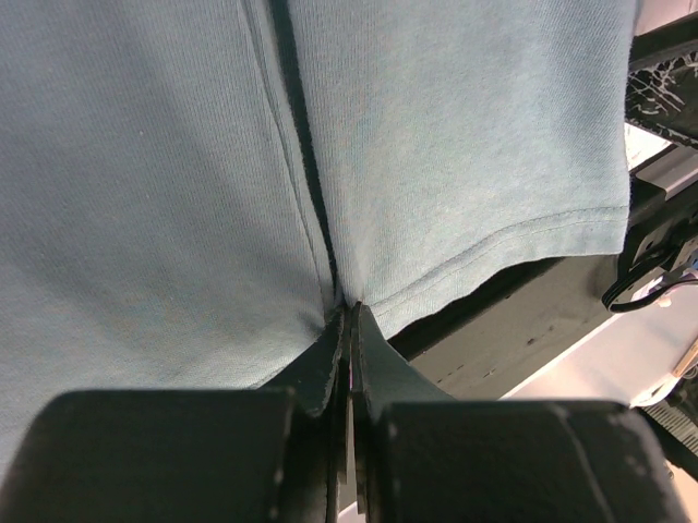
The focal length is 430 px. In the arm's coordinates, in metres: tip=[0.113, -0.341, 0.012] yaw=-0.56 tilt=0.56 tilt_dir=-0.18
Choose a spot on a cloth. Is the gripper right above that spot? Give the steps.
Cloth: pixel (166, 251)
Spot straight below the gripper: (346, 311)
Offset right in the picture ≈ -0.049 m
Offset up in the picture ≈ 0.047 m
Picture right, in the arm's axes = (cos(yaw), sin(yaw)) = (cos(-0.56), sin(-0.56)) = (0.847, -0.531)
Picture up, in the arm's axes = (-sin(yaw), cos(yaw)) = (0.531, 0.847)
Move = offset right × picture right + offset up × picture up = -0.049 × (0.847, -0.531) + 0.047 × (0.531, 0.847) = (-0.017, 0.066) m
Target = tip + move = (0.113, -0.341) + (-0.017, 0.066) = (0.096, -0.275) m
Length of the move = √((-0.017)² + 0.066²) = 0.068 m
Lined up (within 0.02 m)? 0.068 ≥ 0.02, so no
